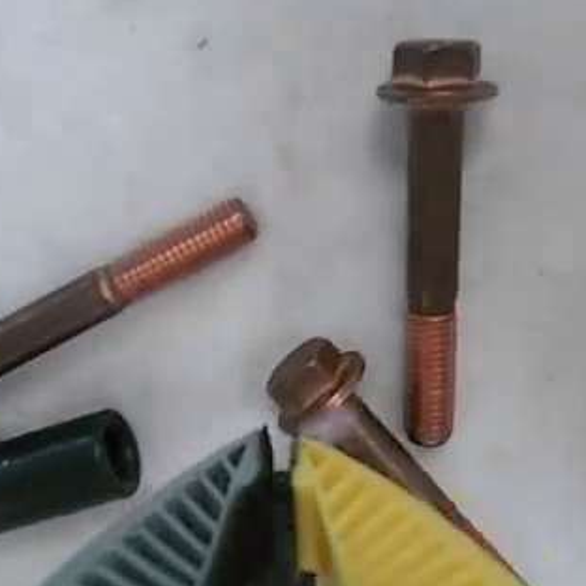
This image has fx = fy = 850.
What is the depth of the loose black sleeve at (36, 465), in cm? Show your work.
Real span ≈ 1.8 cm
Opposite edges: (27, 434), (52, 517)
Span in the image = sqrt((52 - 27)^2 + (517 - 434)^2) = 87 px
Distance from the camera = focal length * real span / span in the image = 850 * 1.8 / 87 = 17.6 cm
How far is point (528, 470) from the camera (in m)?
0.176
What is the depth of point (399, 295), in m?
0.170
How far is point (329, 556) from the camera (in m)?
0.108
